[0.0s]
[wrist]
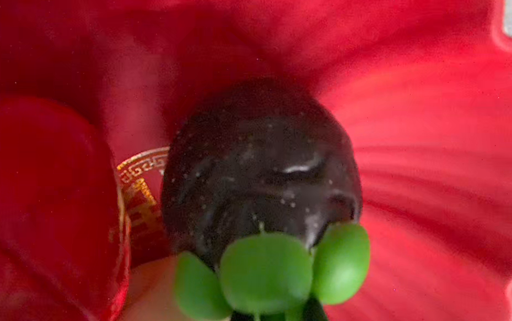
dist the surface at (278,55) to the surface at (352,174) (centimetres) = 5
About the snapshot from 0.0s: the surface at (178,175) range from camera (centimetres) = 10
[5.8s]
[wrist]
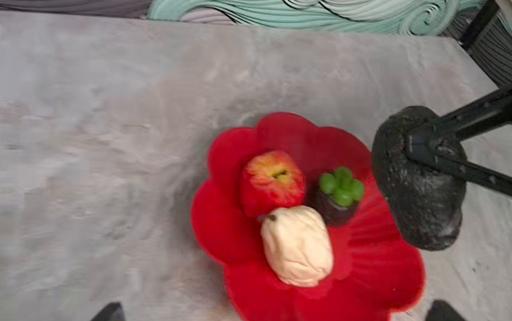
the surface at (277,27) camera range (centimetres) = 67
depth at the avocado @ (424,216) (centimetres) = 22
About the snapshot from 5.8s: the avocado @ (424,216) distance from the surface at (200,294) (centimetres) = 24
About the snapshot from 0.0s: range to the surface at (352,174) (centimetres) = 10
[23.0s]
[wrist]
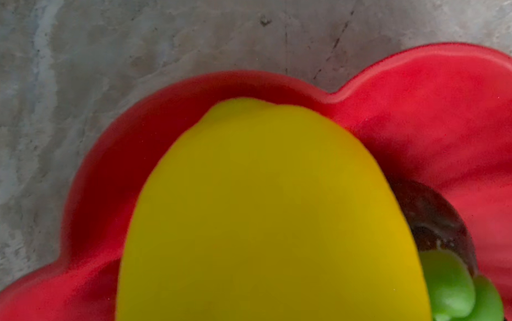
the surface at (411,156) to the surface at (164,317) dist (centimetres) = 12
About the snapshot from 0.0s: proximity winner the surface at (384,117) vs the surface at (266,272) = surface at (266,272)
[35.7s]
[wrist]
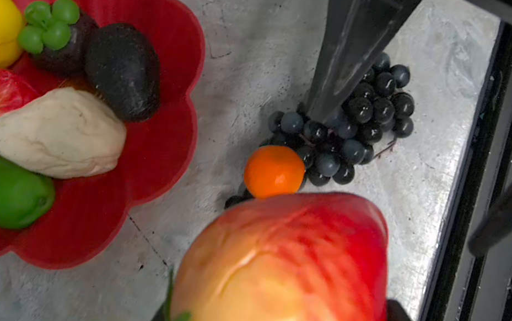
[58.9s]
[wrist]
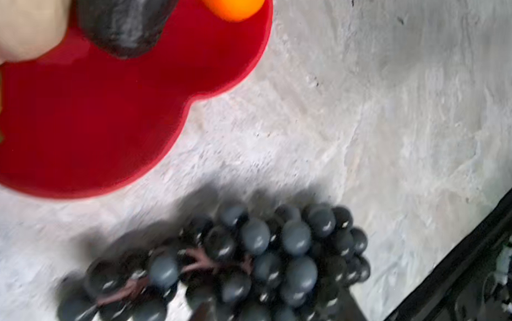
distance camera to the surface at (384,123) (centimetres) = 32
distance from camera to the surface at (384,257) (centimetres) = 33
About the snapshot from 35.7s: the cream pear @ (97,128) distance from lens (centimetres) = 29
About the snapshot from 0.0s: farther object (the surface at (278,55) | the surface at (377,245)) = surface at (377,245)
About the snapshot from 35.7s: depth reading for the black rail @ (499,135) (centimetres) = 31
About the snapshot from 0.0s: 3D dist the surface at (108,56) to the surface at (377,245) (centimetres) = 13
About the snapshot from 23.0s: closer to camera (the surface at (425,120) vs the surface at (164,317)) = surface at (164,317)
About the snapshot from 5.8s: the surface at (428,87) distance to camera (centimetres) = 68
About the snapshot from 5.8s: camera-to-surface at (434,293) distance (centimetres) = 44
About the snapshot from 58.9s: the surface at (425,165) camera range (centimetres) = 35
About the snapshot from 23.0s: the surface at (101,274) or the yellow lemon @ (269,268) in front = yellow lemon @ (269,268)
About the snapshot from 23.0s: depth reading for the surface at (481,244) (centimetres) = 17
